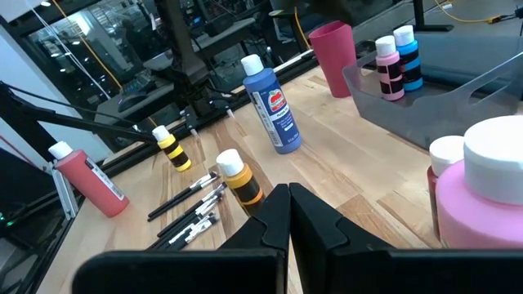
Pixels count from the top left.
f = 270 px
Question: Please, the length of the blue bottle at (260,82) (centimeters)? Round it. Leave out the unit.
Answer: 17

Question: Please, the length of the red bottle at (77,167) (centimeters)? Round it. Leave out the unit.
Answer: 16

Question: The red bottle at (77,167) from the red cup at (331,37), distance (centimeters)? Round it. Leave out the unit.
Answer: 50

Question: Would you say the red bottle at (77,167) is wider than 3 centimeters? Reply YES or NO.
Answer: YES

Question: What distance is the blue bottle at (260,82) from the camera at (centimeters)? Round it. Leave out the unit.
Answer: 38

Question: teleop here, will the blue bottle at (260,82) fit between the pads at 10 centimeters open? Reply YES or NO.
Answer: YES

